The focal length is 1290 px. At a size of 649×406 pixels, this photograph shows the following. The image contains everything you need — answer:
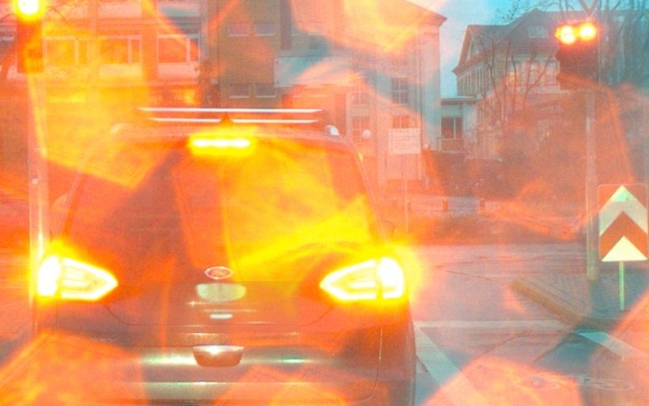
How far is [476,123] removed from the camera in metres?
13.5

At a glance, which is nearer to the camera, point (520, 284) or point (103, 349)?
point (103, 349)

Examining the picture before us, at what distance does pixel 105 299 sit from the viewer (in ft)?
18.1

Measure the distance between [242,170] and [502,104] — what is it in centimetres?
826

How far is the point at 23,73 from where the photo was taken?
78.2m

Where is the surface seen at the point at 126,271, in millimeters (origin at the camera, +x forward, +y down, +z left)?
(5488, 278, 845)

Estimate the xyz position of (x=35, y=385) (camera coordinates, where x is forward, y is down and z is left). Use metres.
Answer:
(5.49, 0.74, 1.23)

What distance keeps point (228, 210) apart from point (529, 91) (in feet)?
27.5

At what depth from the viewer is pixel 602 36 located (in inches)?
522

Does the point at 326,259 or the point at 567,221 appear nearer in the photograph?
the point at 326,259

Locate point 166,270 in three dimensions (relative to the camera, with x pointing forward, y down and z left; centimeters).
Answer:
(548, 27, 67)

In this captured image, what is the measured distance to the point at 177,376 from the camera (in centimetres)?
543

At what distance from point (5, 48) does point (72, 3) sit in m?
0.83

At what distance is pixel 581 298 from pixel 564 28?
267 centimetres

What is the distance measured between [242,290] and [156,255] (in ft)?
1.30

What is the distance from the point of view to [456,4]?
54.4ft

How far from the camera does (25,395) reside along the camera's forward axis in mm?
5462

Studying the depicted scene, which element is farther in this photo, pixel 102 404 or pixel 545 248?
pixel 545 248

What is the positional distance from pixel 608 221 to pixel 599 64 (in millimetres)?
1559

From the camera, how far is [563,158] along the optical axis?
13411 mm

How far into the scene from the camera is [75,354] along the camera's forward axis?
217 inches
